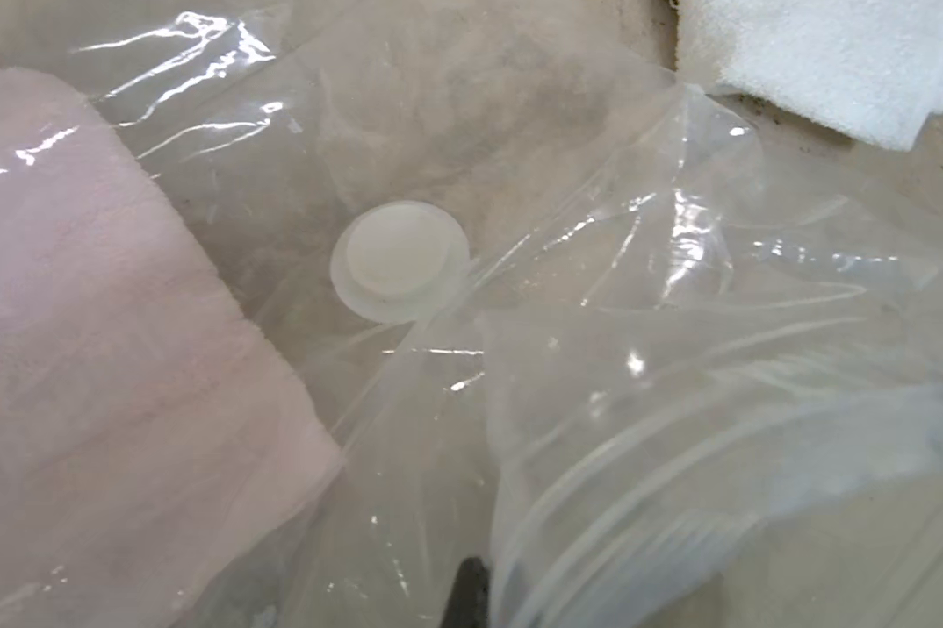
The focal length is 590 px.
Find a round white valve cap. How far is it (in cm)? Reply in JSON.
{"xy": [399, 256], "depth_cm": 26.9}
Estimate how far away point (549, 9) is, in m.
0.33
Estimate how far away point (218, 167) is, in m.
0.27
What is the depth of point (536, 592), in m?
0.19
